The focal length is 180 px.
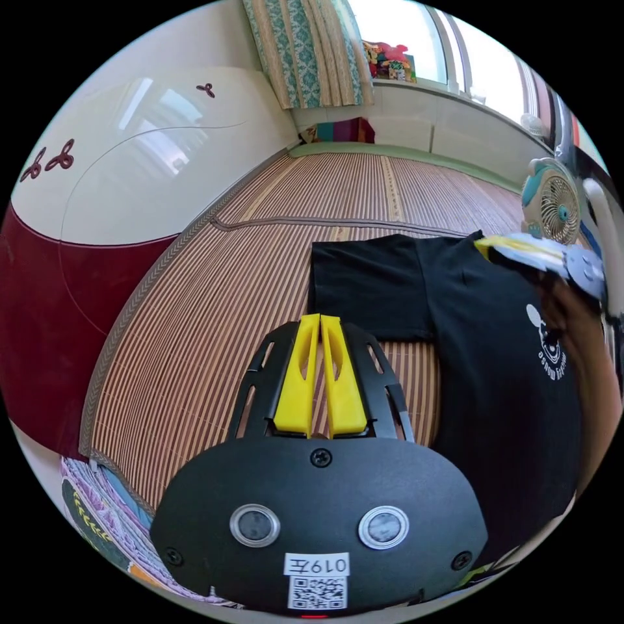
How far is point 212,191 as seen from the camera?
544 millimetres

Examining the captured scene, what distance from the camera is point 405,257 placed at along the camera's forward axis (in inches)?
14.70

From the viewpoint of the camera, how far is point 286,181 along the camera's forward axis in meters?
0.702

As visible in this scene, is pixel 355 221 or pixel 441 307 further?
pixel 355 221

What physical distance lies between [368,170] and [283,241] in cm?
63.6

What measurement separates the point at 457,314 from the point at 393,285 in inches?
5.54

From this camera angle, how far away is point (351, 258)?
1.303 ft

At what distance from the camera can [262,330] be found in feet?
1.123

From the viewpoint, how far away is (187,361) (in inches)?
12.57

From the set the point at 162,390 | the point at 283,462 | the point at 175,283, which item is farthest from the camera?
the point at 175,283

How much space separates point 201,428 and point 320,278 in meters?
0.376

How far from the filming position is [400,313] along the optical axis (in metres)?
0.310

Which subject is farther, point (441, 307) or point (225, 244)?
point (225, 244)

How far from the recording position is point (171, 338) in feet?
1.169

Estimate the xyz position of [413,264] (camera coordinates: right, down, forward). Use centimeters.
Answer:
(21.5, -11.8, 36.1)

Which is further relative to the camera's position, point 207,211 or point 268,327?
point 207,211

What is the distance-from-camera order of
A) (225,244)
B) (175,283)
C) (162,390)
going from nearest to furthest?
(162,390), (175,283), (225,244)

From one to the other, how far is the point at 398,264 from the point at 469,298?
0.171 meters

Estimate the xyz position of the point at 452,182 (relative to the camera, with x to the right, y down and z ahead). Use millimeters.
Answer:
(675, -663, 601)

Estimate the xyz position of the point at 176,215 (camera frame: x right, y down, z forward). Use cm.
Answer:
(-44.9, -33.0, 43.6)

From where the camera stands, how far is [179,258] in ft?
1.513

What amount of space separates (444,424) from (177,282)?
0.698 m
